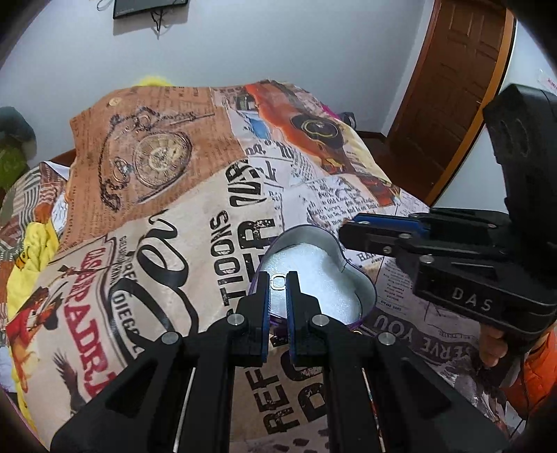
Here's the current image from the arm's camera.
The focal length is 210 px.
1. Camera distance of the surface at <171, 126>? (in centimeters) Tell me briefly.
The depth of the surface at <171, 126> is 38.5 cm.
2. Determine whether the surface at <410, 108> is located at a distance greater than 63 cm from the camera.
Yes.
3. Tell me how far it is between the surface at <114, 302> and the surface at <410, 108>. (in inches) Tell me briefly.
The distance from the surface at <114, 302> to the surface at <410, 108> is 88.7 in.
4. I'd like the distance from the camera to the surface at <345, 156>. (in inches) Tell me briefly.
The distance between the lens and the surface at <345, 156> is 21.3 in.
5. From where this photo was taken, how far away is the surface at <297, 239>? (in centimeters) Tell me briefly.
The estimated depth of the surface at <297, 239> from the camera is 19.6 cm.
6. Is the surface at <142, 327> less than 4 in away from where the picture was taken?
No.
